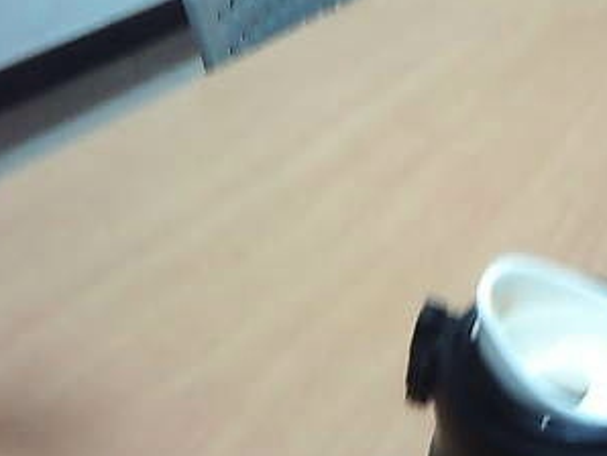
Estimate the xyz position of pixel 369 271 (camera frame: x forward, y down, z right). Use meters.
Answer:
(0.564, 0.027, 0.040)

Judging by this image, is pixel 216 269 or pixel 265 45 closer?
pixel 216 269

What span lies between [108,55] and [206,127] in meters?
2.050

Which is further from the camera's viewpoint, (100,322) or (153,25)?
(153,25)

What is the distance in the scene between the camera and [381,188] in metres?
0.645

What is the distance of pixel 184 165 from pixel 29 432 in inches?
10.00

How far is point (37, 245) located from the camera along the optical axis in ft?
1.991

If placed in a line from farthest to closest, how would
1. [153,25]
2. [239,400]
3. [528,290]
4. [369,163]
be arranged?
[153,25], [369,163], [239,400], [528,290]

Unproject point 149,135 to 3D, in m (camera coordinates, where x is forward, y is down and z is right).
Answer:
(0.721, -0.070, -0.114)

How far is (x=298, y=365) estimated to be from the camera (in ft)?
1.642

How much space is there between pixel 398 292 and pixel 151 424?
6.24 inches

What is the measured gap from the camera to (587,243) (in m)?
0.577

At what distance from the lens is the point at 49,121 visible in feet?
7.909

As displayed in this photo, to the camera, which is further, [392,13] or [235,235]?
[392,13]

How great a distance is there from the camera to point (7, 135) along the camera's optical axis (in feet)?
7.738

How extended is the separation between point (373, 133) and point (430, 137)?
4.4 cm

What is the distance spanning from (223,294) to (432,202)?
16.2 centimetres

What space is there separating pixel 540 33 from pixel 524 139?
218 millimetres

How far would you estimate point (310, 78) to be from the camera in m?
0.800

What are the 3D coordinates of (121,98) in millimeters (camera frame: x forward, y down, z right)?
(2507, -339, -468)

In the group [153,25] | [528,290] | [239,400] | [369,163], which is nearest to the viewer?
[528,290]

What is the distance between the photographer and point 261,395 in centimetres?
48.3

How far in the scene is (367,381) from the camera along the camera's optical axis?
486mm
